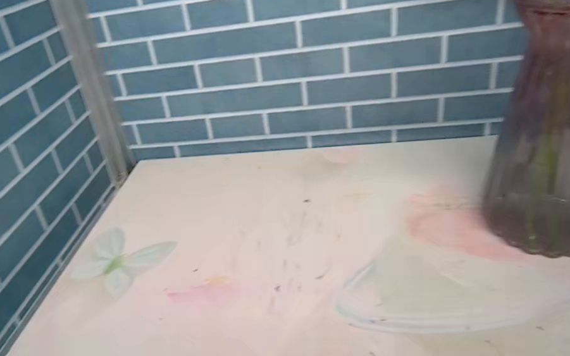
(1) Tell me the distance from the viewpoint to the spot at pixel (350, 188). Roughly is fine.
Solution: 21 inches
(2) How far apart, point to point, are the spot at pixel (246, 60) and the spot at pixel (545, 63)? Roughly is fine.
Solution: 15 inches
(3) How far does the camera sit from the spot at pixel (131, 47)? Roughly is fine.
Solution: 24 inches
(4) distance from camera to the spot at pixel (456, 248)? Roughly is fine.
Solution: 17 inches
